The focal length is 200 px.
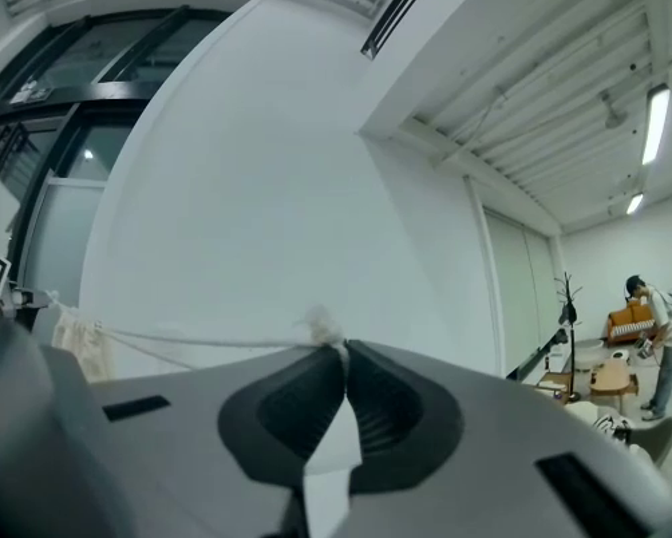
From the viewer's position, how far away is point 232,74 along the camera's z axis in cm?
77.6

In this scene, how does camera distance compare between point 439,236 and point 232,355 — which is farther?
point 439,236

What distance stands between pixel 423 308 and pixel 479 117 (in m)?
1.452

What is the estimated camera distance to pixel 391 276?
969 millimetres

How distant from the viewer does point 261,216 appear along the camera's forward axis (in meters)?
0.771

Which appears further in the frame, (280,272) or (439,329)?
(439,329)

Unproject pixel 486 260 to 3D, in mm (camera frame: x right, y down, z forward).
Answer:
(1191, -40, 1361)

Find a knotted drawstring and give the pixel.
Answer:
(317, 324)

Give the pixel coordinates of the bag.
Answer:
[72, 341]

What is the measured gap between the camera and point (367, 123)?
38.33 inches

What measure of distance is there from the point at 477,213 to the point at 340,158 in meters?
1.263

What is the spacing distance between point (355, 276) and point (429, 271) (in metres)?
0.477

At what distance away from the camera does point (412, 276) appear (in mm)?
1023

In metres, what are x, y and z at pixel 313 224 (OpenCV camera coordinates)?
(-0.097, -0.192, 0.853)

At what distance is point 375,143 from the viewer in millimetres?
1083

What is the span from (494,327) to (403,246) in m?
1.062

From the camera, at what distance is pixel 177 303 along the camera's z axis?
616mm

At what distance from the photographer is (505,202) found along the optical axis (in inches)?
71.94
